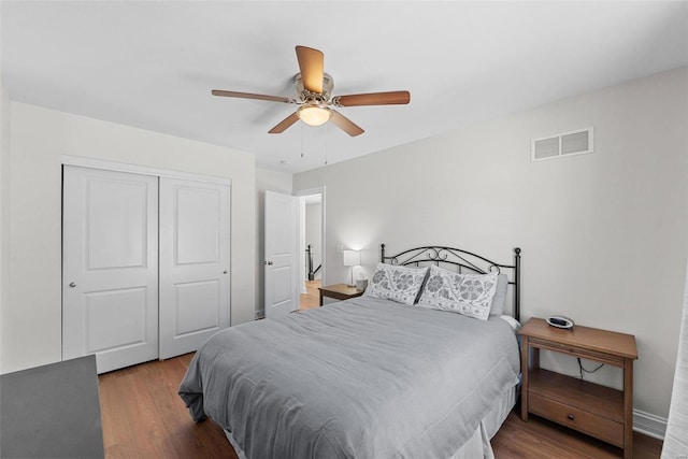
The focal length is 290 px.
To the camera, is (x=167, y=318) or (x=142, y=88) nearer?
(x=142, y=88)

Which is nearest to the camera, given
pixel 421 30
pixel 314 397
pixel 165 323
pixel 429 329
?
pixel 314 397

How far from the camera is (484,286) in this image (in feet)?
8.34

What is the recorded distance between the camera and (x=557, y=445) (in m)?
1.95

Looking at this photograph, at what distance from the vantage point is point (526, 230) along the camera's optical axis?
8.73 feet

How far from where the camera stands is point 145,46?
5.84 feet

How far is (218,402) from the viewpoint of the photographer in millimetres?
1780

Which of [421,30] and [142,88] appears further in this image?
[142,88]

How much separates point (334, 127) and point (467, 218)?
1682 millimetres

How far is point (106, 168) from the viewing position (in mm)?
2938

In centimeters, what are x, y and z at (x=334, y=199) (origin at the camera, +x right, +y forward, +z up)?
(-14, 458, 47)

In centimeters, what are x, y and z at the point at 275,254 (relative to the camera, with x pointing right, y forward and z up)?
(-109, 466, -39)

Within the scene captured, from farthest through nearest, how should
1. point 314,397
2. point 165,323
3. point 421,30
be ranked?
point 165,323, point 421,30, point 314,397

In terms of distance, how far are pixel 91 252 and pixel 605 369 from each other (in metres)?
4.59

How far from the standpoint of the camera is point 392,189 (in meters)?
3.77

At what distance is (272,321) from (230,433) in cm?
76

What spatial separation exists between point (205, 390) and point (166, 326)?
5.79 ft

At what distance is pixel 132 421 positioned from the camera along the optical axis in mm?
2211

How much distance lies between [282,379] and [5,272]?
261 centimetres

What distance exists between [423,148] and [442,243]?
1.13m

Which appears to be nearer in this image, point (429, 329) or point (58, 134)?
point (429, 329)

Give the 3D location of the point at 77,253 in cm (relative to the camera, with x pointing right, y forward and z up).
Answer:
(-254, 280, -23)

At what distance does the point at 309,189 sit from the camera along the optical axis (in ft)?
16.5
